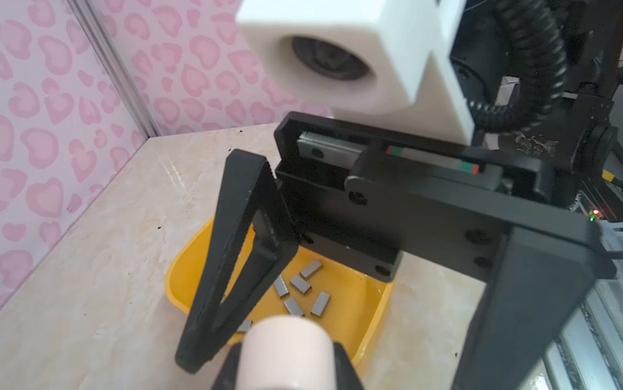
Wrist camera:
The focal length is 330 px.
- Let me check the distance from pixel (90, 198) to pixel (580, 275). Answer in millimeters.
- Around 800 mm, point to point.
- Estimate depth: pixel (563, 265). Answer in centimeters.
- Roughly 9.0 cm from the viewpoint.
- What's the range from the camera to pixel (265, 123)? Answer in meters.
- The depth is 0.790 m.
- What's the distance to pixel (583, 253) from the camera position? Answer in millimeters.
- About 90 mm from the camera.
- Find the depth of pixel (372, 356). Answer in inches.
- The depth is 13.2 in.
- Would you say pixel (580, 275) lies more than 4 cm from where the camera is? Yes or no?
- Yes
